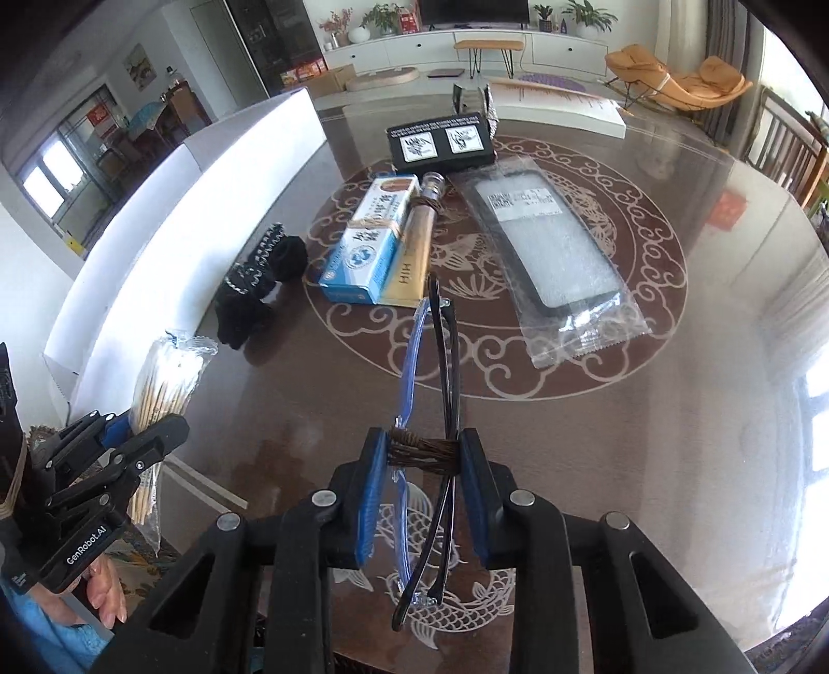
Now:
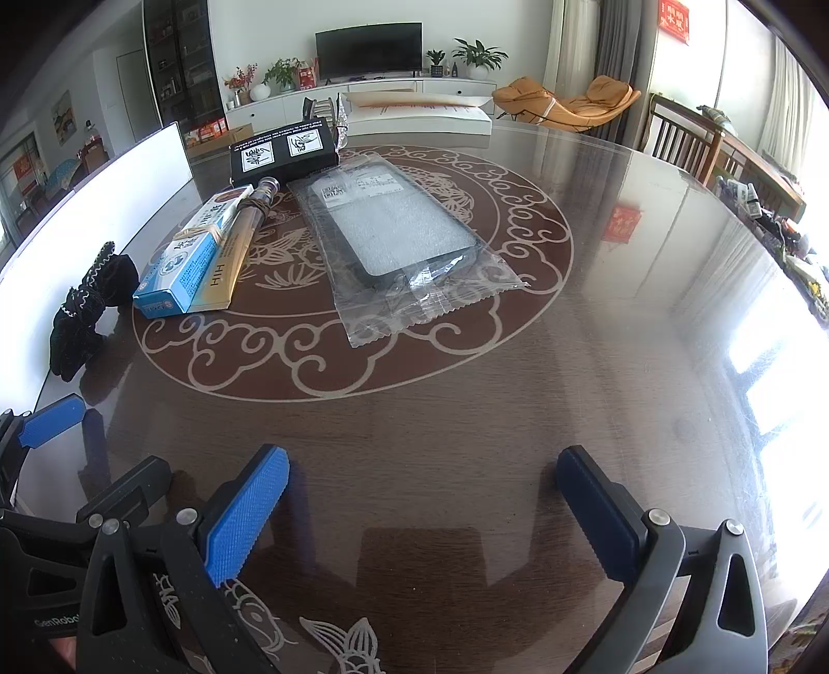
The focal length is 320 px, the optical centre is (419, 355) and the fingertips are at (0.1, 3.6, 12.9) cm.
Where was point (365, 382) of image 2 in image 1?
[538, 391]
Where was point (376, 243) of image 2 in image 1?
[547, 273]
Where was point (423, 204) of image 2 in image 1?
[579, 235]
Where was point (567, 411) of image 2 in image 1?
[658, 433]
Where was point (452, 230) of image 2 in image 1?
[603, 270]
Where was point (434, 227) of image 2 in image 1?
[590, 264]
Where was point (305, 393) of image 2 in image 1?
[496, 394]
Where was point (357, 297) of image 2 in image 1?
[535, 322]
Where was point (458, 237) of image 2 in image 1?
[608, 278]
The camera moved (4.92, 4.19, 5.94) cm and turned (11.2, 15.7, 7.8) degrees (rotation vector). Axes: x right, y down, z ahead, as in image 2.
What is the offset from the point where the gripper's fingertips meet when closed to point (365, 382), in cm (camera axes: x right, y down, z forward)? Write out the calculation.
In image 1: (538, 391)
Lens distortion: too large to triangulate
Estimated depth ≈ 13.5 cm
Right of the camera = (x - centre x) · depth / focal length = (365 - 419) · 13.5 / 320 = -2.3 cm
Down from the camera = (y - centre y) · depth / focal length = (382 - 355) · 13.5 / 320 = 1.1 cm
Offset = (right, down, depth) - fingertips = (-2.3, 1.1, 13.5) - (0.1, 3.6, 12.9) = (-2.4, -2.5, 0.6) cm
Is that point where the fingertips would close? no
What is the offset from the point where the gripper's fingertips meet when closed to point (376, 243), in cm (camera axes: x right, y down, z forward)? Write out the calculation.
In image 1: (547, 273)
Lens distortion: small
With the camera's turn undone = (547, 273) rotated by (-11.2, -15.7, -7.8) degrees = (444, 331)
Parallax in y = 331 - 243 = 88 px
Pixels from centre = 331 - 355 = -24 px
Depth = (focal length · move down - pixels from centre · move ahead) / parallax = (320 · 4.19 - (-24) · 5.94) / 88 = (1340.8 - (-142.56)) / 88 = 1483.36 / 88 = 16.9 cm
Right of the camera ≈ -2.3 cm
Down from the camera ≈ -6.1 cm
Offset = (right, down, depth) - fingertips = (-2.3, -6.1, 16.9) - (0.1, 3.6, 12.9) = (-2.4, -9.7, 4.0) cm
Is that point where the fingertips would close? no
